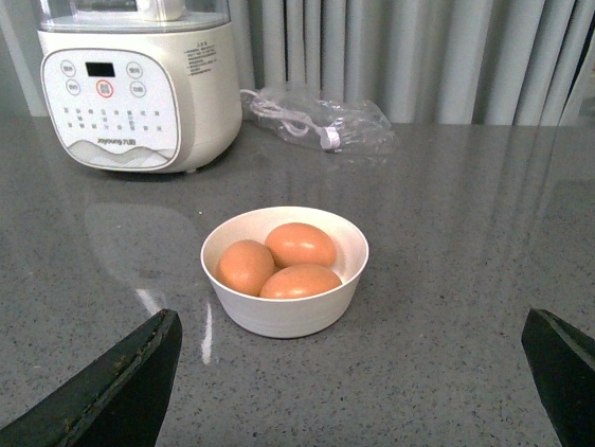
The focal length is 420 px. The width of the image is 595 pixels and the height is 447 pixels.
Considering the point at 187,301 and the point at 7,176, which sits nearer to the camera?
the point at 187,301

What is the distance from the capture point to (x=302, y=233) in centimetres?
32.7

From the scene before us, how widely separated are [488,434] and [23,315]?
32.1 cm

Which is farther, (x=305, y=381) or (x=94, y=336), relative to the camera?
(x=94, y=336)

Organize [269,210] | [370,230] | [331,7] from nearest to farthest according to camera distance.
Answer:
[269,210] → [370,230] → [331,7]

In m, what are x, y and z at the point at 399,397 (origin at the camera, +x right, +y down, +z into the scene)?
(0.060, 0.103, 0.245)

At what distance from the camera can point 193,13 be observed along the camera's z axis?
517mm

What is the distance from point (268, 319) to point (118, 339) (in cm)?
10.9

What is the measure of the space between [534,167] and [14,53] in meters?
0.834

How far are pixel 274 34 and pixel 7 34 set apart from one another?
17.28 inches

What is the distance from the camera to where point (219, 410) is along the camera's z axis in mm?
240

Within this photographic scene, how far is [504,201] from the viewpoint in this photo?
1.519 ft

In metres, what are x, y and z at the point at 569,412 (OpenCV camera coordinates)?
(0.055, 0.038, 0.082)

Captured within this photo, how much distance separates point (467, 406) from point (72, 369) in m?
0.243

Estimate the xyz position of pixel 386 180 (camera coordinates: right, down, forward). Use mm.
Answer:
(110, -53, 516)

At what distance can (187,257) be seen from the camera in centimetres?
37.5

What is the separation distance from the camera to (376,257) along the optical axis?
0.371 metres

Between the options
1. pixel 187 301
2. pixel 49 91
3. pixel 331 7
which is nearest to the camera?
pixel 187 301

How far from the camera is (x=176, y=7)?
0.453 metres

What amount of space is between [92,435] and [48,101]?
492 millimetres

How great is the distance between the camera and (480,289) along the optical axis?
13.01 inches

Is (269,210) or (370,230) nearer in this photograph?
(269,210)

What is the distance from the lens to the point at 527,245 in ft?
1.262
